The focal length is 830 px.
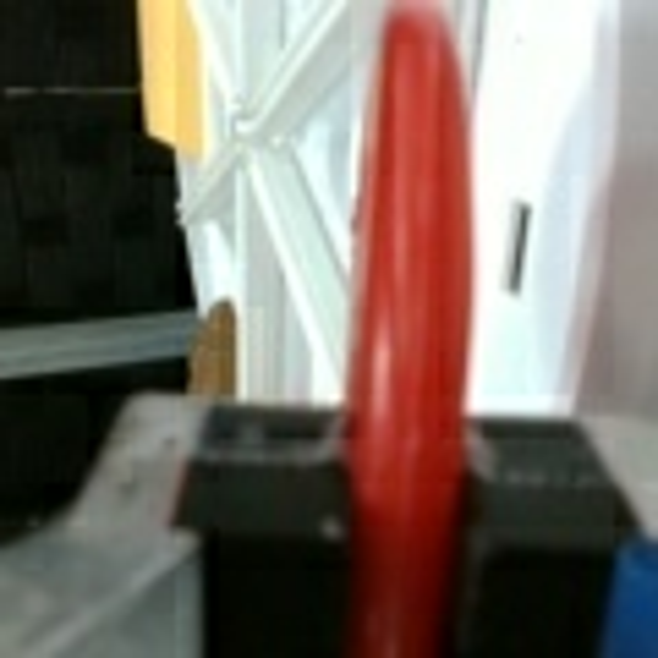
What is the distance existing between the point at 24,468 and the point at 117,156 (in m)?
0.37

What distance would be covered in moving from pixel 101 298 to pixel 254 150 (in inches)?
23.96

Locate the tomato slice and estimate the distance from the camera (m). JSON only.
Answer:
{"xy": [408, 315], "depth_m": 0.061}

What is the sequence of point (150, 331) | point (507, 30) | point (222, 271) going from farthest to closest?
point (150, 331), point (222, 271), point (507, 30)

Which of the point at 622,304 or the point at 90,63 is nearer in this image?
the point at 622,304

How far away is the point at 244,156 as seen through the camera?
22.4 centimetres

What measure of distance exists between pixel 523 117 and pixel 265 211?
3.51 inches

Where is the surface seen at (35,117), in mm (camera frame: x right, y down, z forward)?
(-255, -189, 671)

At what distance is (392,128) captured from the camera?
0.220ft

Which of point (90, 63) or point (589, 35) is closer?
point (589, 35)

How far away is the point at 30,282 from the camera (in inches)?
29.54

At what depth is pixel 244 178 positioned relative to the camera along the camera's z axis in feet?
0.72

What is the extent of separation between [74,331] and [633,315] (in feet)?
1.80

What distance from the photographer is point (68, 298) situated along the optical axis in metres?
0.77

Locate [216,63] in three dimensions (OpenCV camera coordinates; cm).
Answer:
(-3.8, -8.0, 22.8)

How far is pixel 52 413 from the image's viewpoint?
0.86 m

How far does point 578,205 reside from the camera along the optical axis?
0.12 meters

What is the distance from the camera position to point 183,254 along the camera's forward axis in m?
0.79
